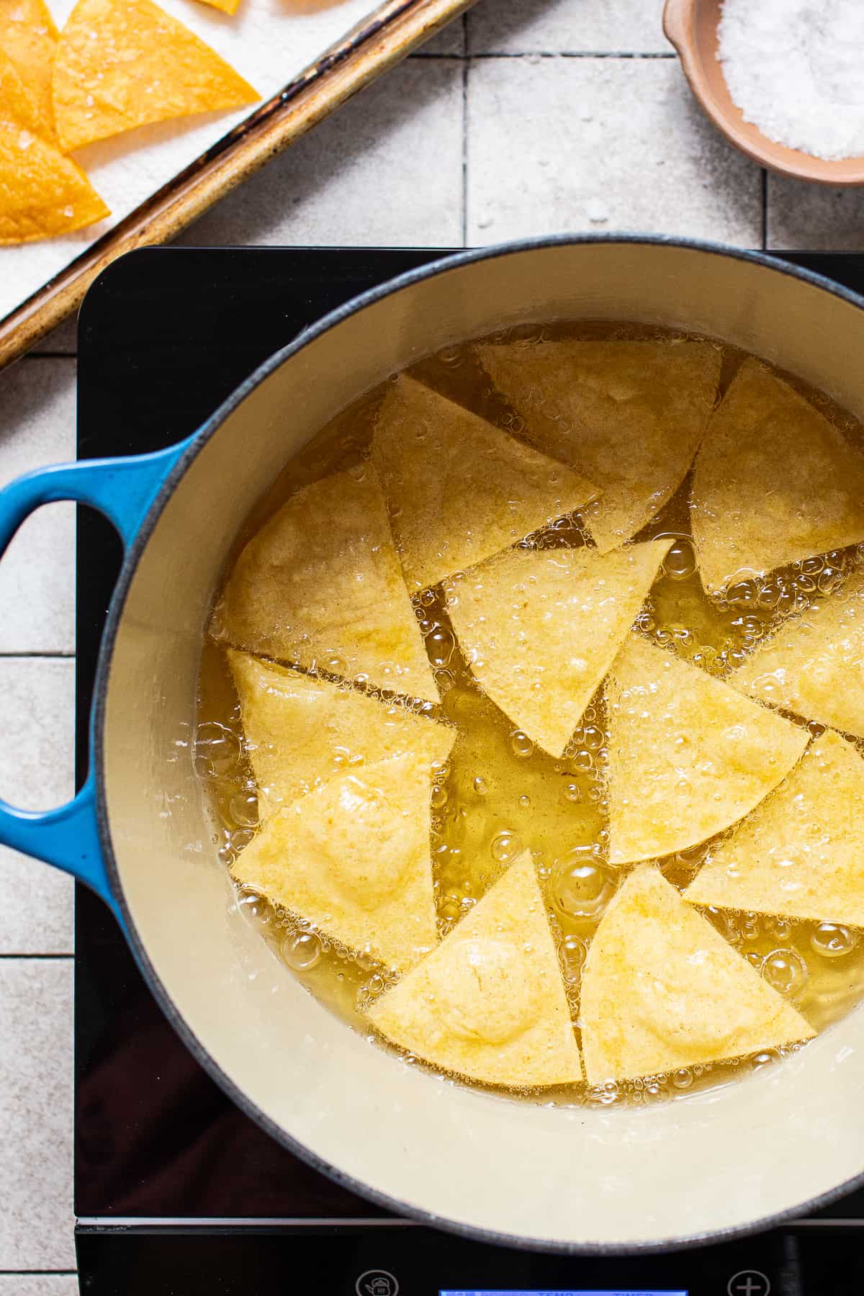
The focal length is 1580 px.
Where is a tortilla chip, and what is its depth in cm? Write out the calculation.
Position in the image: (612, 417)
Opposite edges: (477, 348), (690, 464)
Size in pixels = sqrt((690 - 477)**2 + (464 - 348)**2) = 243 px
Physical size ~ 7.0 cm
Distance from the camera = focal length * physical size / size in pixels = 1580 * 7.0 / 243 = 45.5 cm
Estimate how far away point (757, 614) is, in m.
0.464
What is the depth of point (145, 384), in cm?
43.9
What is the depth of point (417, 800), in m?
0.453
